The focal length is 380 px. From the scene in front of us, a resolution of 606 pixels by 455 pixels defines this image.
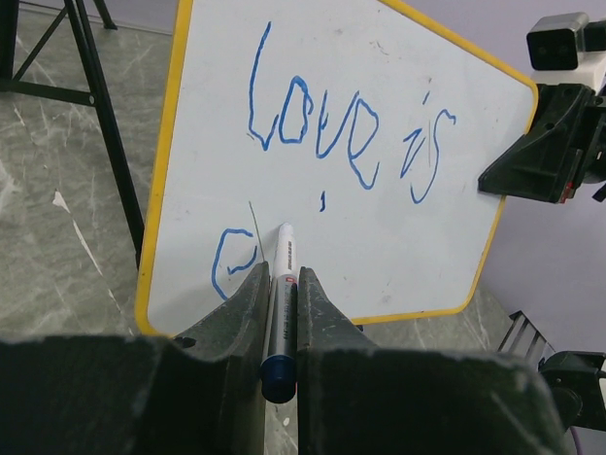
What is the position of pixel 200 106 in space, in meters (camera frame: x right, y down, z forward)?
(-0.049, -0.058, 0.181)

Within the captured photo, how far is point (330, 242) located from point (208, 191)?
0.09 meters

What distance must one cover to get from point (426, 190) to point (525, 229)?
0.51 metres

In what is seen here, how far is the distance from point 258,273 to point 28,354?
9.8cm

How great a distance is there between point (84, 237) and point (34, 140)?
0.12 m

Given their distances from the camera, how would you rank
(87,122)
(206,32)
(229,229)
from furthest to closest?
(87,122)
(229,229)
(206,32)

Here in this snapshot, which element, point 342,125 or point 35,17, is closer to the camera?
point 342,125

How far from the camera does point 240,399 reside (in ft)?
0.24

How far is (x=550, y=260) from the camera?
0.67 meters

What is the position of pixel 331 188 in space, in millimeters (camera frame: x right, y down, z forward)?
(18, -24, 236)

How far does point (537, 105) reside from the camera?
0.33m

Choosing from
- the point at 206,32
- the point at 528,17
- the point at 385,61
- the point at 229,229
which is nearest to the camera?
the point at 206,32

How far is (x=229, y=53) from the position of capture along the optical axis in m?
0.18

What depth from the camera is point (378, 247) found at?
0.901 ft

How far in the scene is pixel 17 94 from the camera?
39.9cm

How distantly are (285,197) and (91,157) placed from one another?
0.29 meters

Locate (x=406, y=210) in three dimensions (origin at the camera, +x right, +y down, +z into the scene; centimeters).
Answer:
(7.6, -1.2, 27.9)

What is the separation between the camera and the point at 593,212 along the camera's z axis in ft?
2.02

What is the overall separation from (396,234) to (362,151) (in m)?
0.07

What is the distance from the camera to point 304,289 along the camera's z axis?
11.6cm

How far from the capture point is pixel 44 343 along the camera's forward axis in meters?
0.04

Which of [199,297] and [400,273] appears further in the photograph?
[400,273]

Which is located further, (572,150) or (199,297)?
(572,150)
